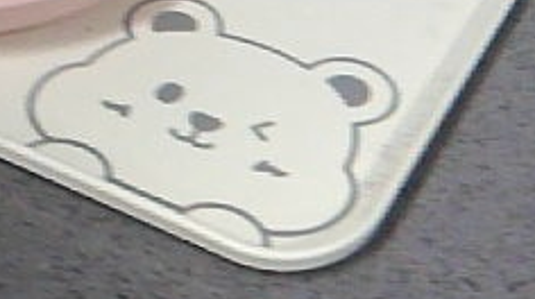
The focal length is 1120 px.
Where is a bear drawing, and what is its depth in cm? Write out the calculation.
Position in the image: (196, 118)
Endpoints: (84, 59), (352, 170)
Size in the image = √((352 - 84)² + (170 - 59)²) = 290 px
True size ≈ 10.3 cm
Distance = focal length × true size / size in the image = 1120 × 10.3 / 290 = 39.8 cm
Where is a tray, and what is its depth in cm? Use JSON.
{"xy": [252, 98], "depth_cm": 39.0}
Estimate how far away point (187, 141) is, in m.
0.37
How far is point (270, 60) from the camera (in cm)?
40.5
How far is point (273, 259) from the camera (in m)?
0.33
